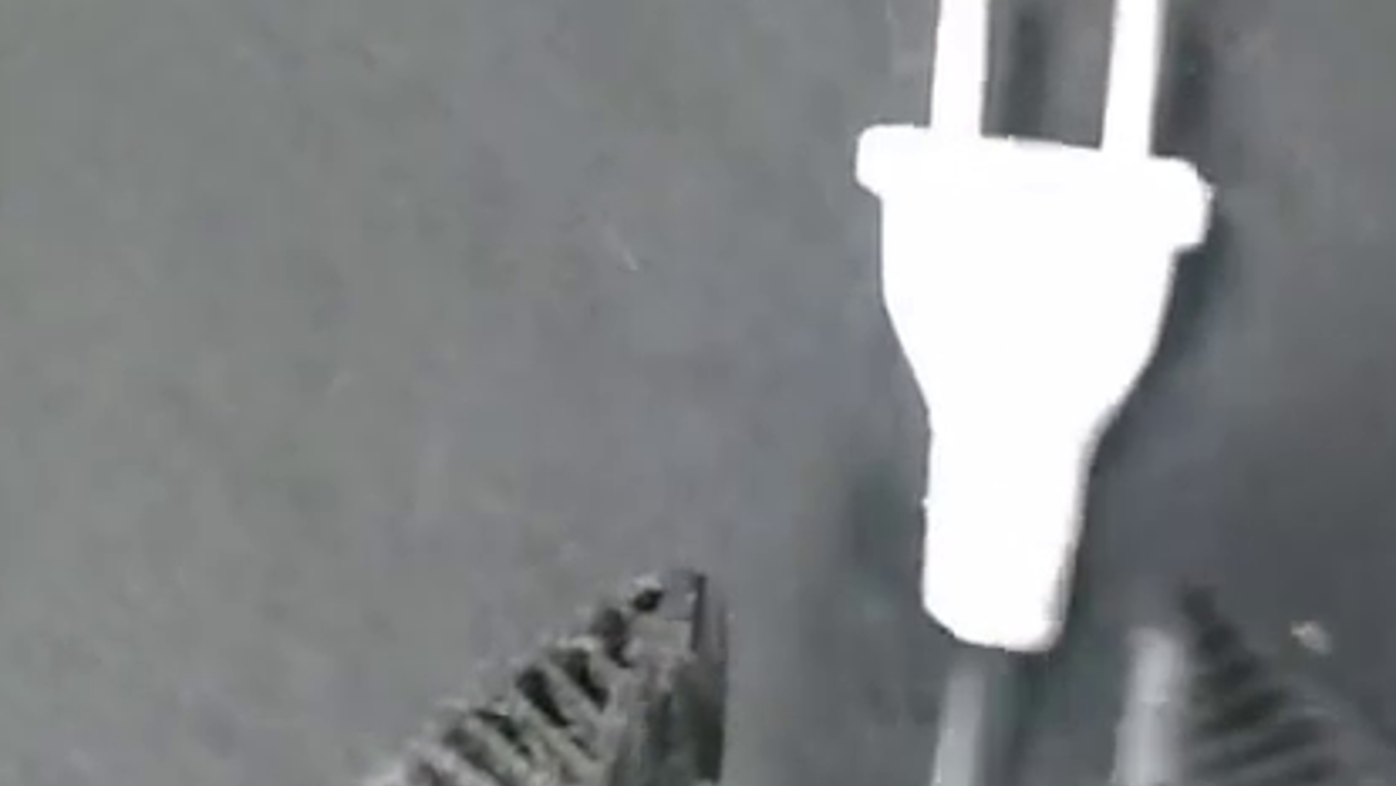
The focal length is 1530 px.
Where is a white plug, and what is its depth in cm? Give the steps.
Pixel: (1030, 251)
Opposite edges: (889, 310), (1172, 266)
Apparent size = √((1172 − 889)² + (310 − 266)²) = 286 px
True size ≈ 2.2 cm
Depth = focal length × true size / apparent size = 1530 × 2.2 / 286 = 11.8 cm
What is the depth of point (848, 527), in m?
0.132
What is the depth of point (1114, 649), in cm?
12.8
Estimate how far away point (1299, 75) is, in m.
0.118
